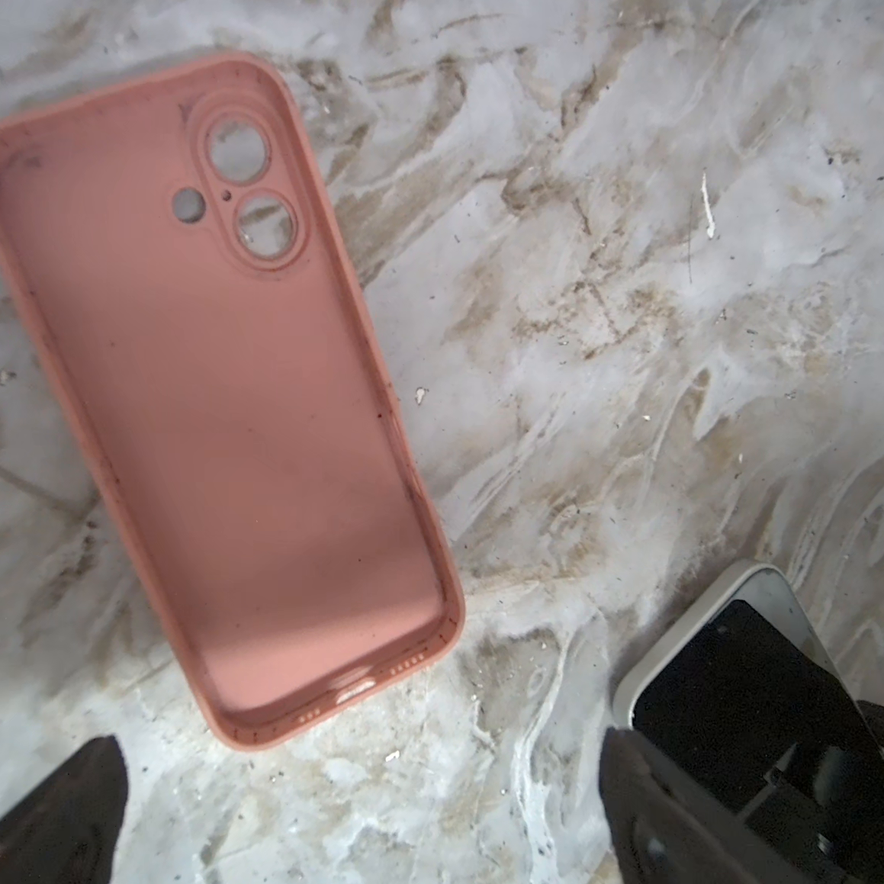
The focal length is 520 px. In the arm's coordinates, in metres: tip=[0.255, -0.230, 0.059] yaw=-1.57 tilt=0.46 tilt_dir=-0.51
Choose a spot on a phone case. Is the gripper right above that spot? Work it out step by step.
Phone case: pixel (210, 354)
Where the gripper would land: (316, 656)
Offset right in the image ≈ -0.027 m
Offset up in the image ≈ 0.077 m
Image right, in the arm's axes = (cos(yaw), sin(yaw)) = (cos(-1.57), sin(-1.57)) = (0.001, -1.000)
Image up, in the arm's axes = (-sin(yaw), cos(yaw)) = (1.000, 0.001)
Move = offset right × image right + offset up × image up = -0.027 × (0.001, -1.000) + 0.077 × (1.000, 0.001) = (0.077, 0.027) m
Target = tip + move = (0.255, -0.230) + (0.077, 0.027) = (0.332, -0.203) m
Length of the move = √(0.077² + 0.027²) = 0.082 m
Lined up (within 0.02 m)? 0.082 ≥ 0.02, so no
